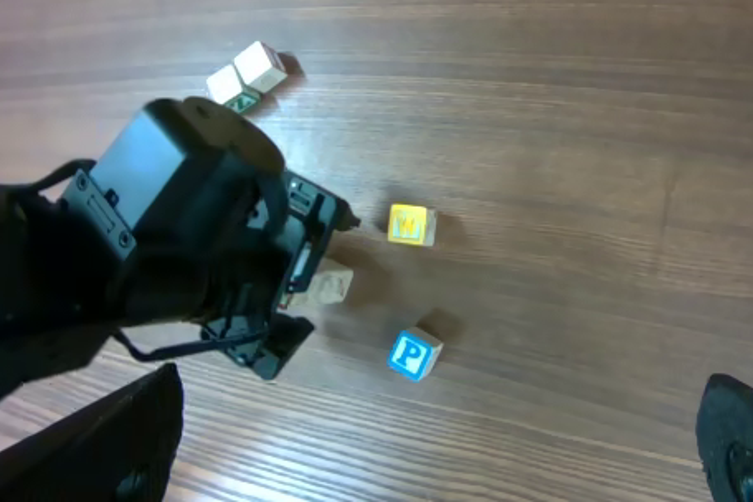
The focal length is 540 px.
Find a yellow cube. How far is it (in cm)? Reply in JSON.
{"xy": [410, 228], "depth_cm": 42.3}
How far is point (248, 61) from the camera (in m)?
0.482
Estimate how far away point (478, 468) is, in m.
0.421
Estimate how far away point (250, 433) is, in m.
0.480
